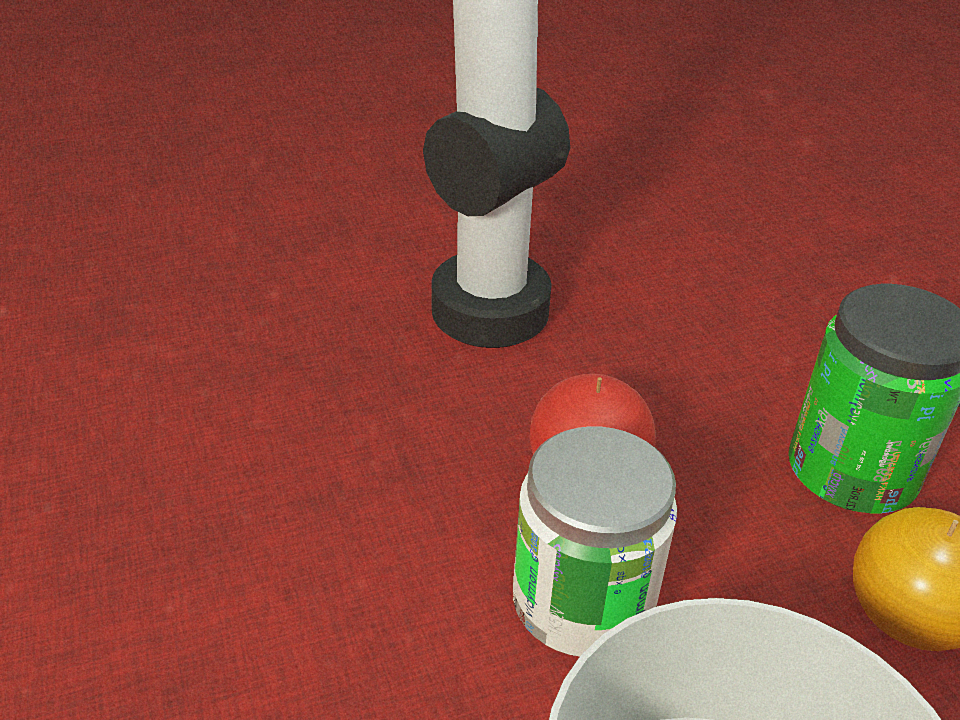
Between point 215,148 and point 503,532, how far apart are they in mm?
565

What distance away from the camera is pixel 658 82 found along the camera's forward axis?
1136 millimetres

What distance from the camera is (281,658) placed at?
53.0cm

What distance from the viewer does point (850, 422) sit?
583mm

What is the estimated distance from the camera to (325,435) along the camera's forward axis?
0.665m

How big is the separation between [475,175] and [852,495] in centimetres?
31.6

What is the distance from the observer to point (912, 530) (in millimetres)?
523

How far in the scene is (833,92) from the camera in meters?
1.127

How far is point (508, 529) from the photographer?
0.605m

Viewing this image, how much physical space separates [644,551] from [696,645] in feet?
0.163

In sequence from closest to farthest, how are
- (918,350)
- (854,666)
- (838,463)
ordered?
1. (854,666)
2. (918,350)
3. (838,463)

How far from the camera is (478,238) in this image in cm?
70.4

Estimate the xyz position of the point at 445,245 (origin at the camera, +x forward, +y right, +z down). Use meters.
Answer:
(0.853, -0.030, -0.099)

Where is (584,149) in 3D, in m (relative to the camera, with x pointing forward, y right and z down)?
(1.001, 0.106, -0.214)

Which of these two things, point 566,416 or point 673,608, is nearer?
point 673,608

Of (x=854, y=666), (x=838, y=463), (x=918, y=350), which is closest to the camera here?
(x=854, y=666)

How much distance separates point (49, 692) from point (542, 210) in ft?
1.884

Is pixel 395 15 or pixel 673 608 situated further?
pixel 395 15

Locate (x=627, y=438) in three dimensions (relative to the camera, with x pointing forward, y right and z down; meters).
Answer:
(0.519, 0.078, 0.041)

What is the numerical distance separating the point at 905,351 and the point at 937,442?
0.076m

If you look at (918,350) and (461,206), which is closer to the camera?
(918,350)

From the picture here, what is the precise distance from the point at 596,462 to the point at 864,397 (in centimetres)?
17.7

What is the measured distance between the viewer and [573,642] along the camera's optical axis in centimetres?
52.3
